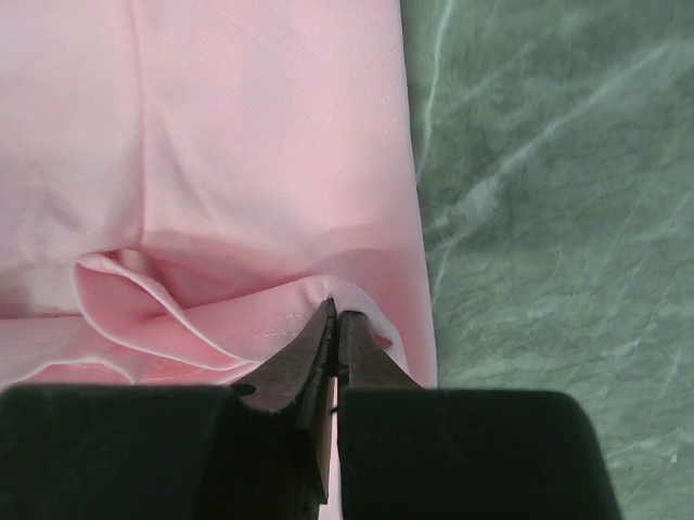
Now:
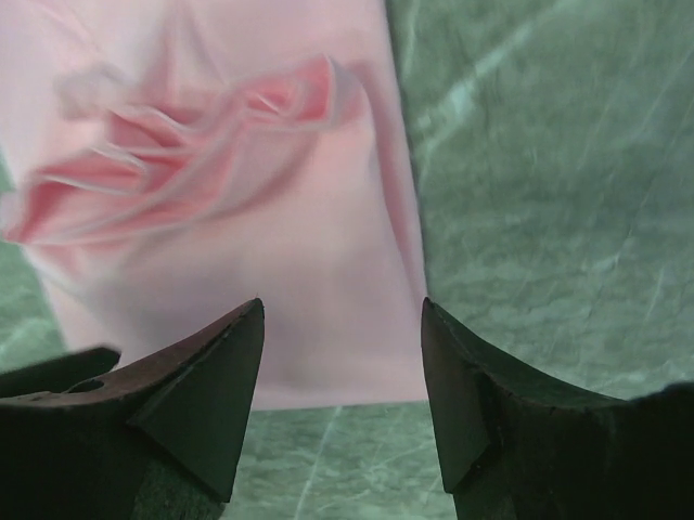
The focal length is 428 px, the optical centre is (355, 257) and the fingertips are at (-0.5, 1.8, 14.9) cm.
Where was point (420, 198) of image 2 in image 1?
[435, 305]
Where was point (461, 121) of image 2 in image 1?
[483, 219]
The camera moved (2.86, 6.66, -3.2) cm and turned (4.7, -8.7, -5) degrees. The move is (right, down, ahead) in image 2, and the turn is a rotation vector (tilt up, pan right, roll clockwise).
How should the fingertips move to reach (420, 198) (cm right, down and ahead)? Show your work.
Match in image 1: (435, 305)
Lens distortion: small
Corrected for the turn = (435, 305) rotated by (-4.7, 8.7, 5) degrees = (500, 354)
Parallax in y = 354 - 198 = 156 px
Pixels from centre = 354 - 257 = 97 px
Depth = (focal length * move down - pixels from centre * move ahead) / parallax = (428 * 6.66 - 97 * (-3.2)) / 156 = (2850.48 - (-310.4)) / 156 = 3160.88 / 156 = 20.3 cm
Right of the camera = (x - centre x) * depth / focal length = (420 - 355) * 20.3 / 428 = 3.1 cm
Down from the camera = (y - centre y) * depth / focal length = (198 - 257) * 20.3 / 428 = -2.8 cm
Offset = (right, down, depth) - fingertips = (3.1, -2.8, 20.3) - (-0.5, 1.8, 14.9) = (3.6, -4.6, 5.4) cm
If I closed now, would that point be between the fingertips? no
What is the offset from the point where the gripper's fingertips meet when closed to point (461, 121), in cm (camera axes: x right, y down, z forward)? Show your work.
Match in image 1: (483, 219)
Lens distortion: small
Corrected for the turn = (483, 219) rotated by (-4.7, 8.7, 5) degrees = (559, 268)
Parallax in y = 268 - 121 = 147 px
Pixels from centre = 268 - 257 = 11 px
Depth = (focal length * move down - pixels from centre * move ahead) / parallax = (428 * 6.66 - 11 * (-3.2)) / 147 = (2850.48 - (-35.2)) / 147 = 2885.68 / 147 = 19.6 cm
Right of the camera = (x - centre x) * depth / focal length = (461 - 355) * 19.6 / 428 = 4.9 cm
Down from the camera = (y - centre y) * depth / focal length = (121 - 257) * 19.6 / 428 = -6.2 cm
Offset = (right, down, depth) - fingertips = (4.9, -6.2, 19.6) - (-0.5, 1.8, 14.9) = (5.4, -8.0, 4.7) cm
If I closed now, would that point be between the fingertips? no
